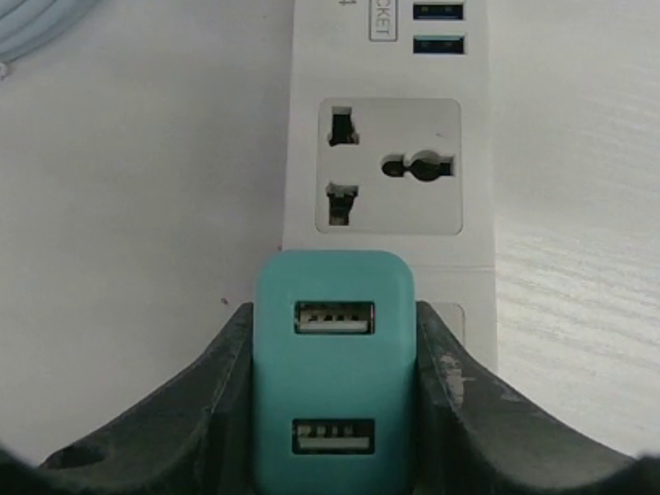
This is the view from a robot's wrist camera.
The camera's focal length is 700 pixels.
Between the teal plug at pixel 334,381 and the white socket strip at pixel 386,66, the one that lies farther from the camera is the white socket strip.
Pixel 152,423 has a depth from the camera of 8.6 centimetres.
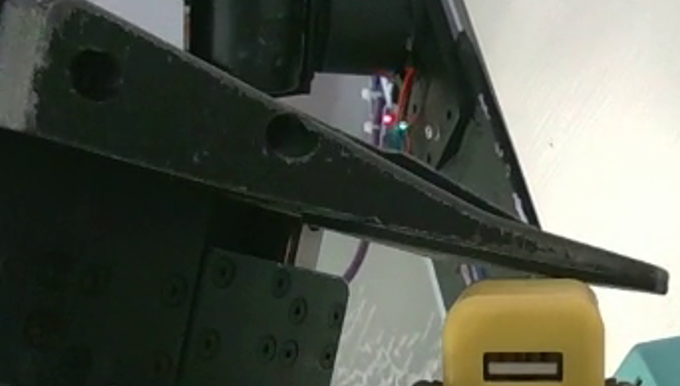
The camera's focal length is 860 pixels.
Between pixel 231,118 and pixel 510,100, the one that lies farther from the camera is pixel 510,100.
Pixel 466,0 has a depth from the camera of 51.1 centimetres.
